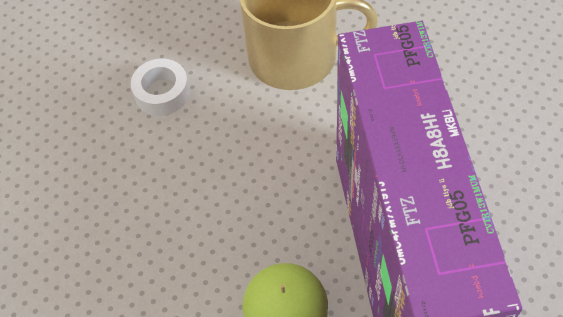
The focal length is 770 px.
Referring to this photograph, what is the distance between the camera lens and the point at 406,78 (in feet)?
1.638

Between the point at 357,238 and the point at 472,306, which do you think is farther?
the point at 357,238

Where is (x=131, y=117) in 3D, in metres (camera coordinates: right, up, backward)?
(-0.138, 0.037, -0.702)

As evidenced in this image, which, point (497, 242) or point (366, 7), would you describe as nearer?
point (497, 242)

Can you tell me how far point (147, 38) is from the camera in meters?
0.751

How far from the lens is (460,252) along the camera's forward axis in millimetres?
434

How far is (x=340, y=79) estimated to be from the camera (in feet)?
1.795

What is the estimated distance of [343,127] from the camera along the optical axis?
22.78 inches

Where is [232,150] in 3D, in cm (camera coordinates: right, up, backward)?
(-4.3, 0.7, -67.8)

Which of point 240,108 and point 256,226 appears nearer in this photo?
point 256,226

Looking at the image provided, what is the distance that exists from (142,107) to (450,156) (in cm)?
33.0

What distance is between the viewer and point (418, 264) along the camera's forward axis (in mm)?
431

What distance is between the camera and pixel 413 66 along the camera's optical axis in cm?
50.4

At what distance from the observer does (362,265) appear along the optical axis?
605mm

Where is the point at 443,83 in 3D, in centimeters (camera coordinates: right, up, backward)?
(10.5, 4.8, -49.6)

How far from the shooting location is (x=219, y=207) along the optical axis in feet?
2.129

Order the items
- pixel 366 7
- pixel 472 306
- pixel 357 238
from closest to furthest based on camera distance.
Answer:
pixel 472 306 → pixel 357 238 → pixel 366 7

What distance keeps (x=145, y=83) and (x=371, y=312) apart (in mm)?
296

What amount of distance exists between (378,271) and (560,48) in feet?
1.083

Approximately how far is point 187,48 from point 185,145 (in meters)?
0.112

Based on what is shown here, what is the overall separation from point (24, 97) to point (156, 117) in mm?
130

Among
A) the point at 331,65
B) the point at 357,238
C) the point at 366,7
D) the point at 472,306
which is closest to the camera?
the point at 472,306

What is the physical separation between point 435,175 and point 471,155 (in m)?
0.215
